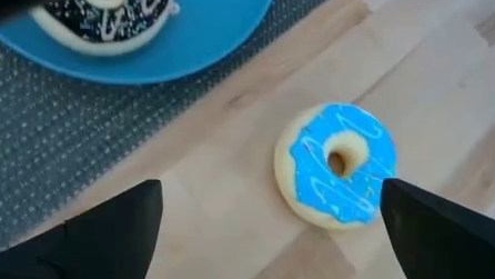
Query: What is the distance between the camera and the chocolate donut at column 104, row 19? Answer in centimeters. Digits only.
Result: 19.3
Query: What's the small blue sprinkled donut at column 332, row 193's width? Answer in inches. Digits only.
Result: 3.1
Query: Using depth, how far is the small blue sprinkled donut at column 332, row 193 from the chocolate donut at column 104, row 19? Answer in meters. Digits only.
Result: 0.164
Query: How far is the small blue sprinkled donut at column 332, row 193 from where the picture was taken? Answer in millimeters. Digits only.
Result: 218
